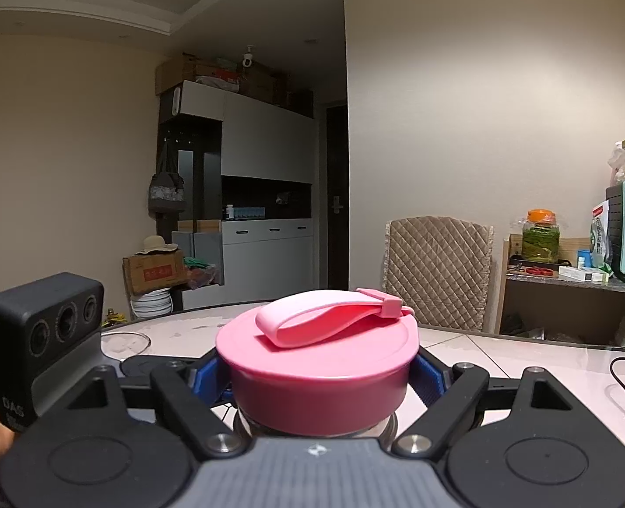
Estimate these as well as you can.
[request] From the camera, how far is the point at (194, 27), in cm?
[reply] approximately 176.7cm
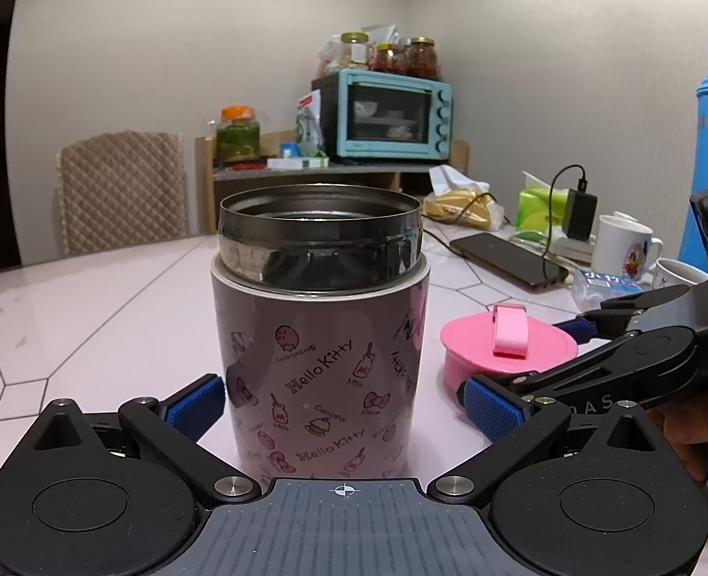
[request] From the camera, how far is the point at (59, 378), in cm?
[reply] approximately 20.8cm
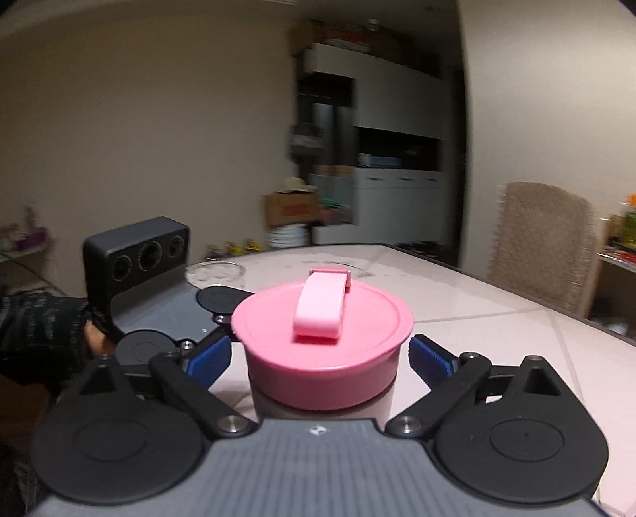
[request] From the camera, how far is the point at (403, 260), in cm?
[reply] approximately 66.0cm
